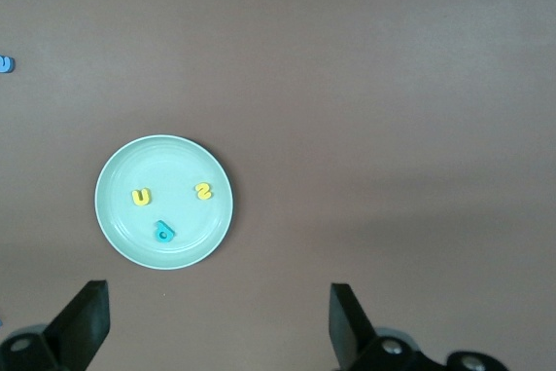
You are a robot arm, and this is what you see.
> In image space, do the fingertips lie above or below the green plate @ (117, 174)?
In the frame, the fingertips are below the green plate @ (117, 174).
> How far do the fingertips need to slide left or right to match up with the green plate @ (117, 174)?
Estimate: 176 mm to the left.
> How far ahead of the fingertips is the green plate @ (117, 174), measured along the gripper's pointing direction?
Roughly 388 mm ahead of the tips.
